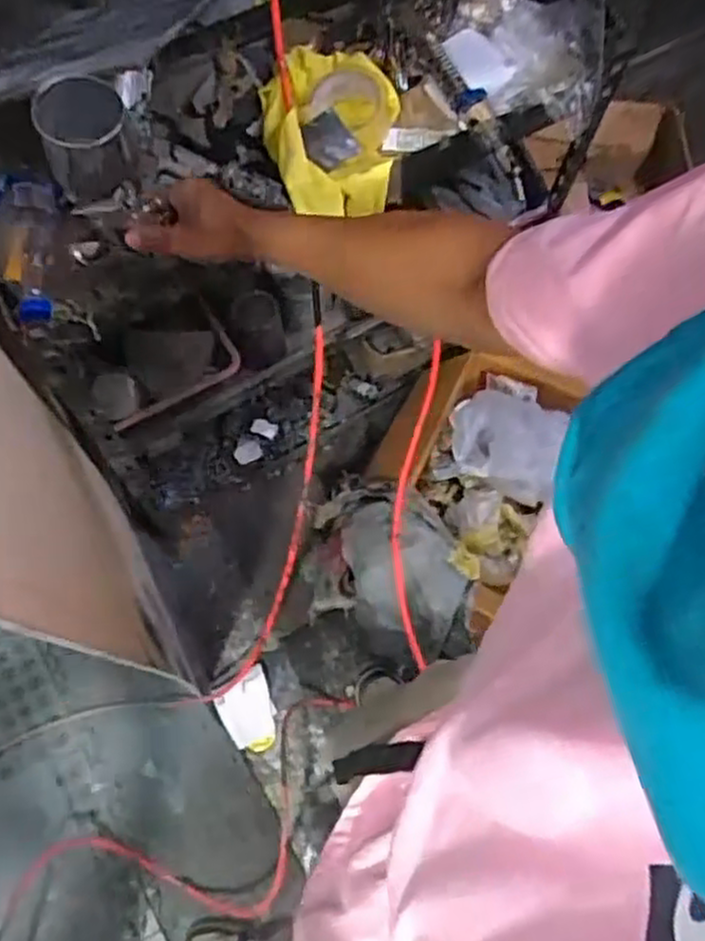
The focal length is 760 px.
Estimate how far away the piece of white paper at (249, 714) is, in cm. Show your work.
Endpoints: (237, 683), (262, 752)
Actual size ≈ 12.7 cm
Size in the image = √((262 − 237)² + (752 − 683)²) = 73 px
Depth = focal length × actual size / size in the image = 760 × 12.7 / 73 = 132.2 cm
